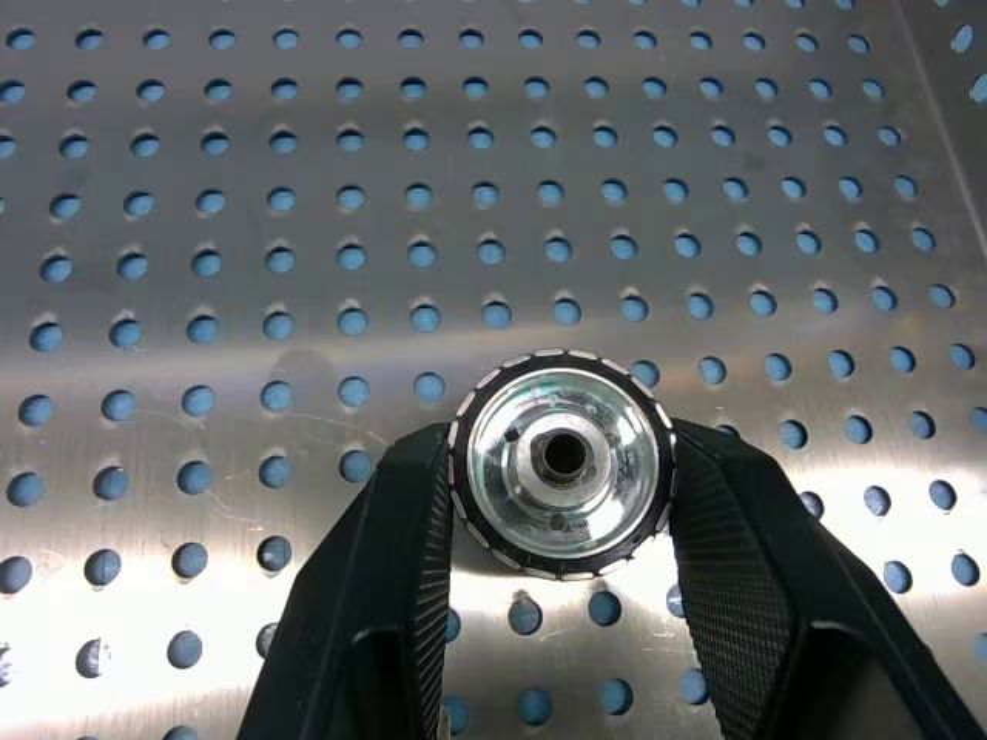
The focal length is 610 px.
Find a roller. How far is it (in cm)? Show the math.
Location: (563, 460)
Edges: (562, 350), (562, 578)
Span in pixels = 578 − 350 = 228 px
Actual span ≈ 3.5 cm
Distance from the camera = focal length × actual span / span in pixels = 610 × 3.5 / 228 = 9.4 cm
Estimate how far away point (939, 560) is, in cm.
13.8
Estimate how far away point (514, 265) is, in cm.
15.4
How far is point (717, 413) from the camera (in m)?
0.146
